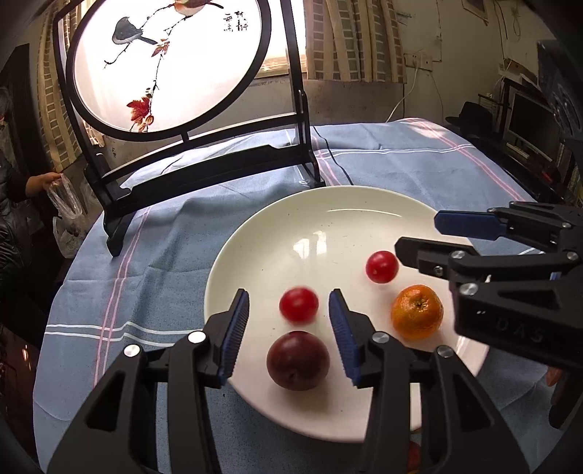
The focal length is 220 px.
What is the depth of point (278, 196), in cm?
32.6
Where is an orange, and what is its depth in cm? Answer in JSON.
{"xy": [418, 310], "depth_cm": 13.5}
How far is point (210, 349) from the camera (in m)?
0.075
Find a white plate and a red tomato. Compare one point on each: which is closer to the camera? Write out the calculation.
White plate: at (316, 239), depth ≈ 24.2 cm
Red tomato: at (298, 303), depth ≈ 16.5 cm
Compare the depths: 16.5 < 24.2
Answer: red tomato
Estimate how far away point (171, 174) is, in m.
0.306
